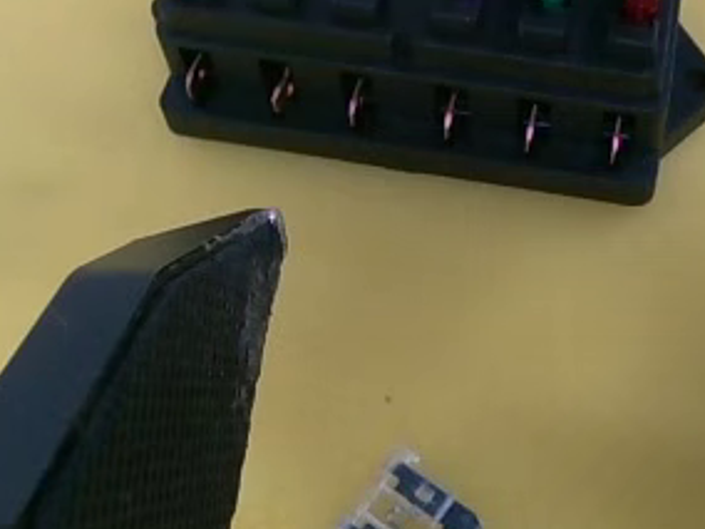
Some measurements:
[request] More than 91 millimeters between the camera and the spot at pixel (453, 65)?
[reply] yep
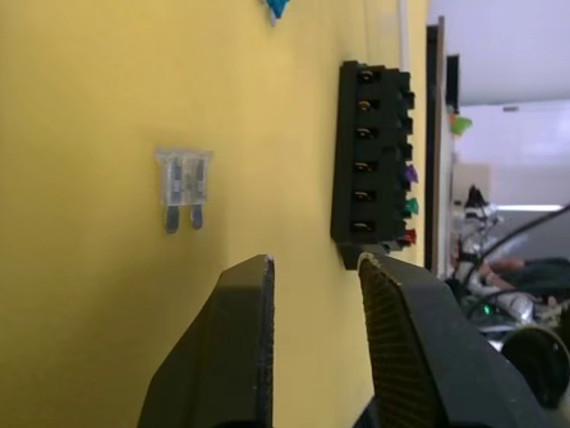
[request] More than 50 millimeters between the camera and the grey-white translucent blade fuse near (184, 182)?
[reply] yep
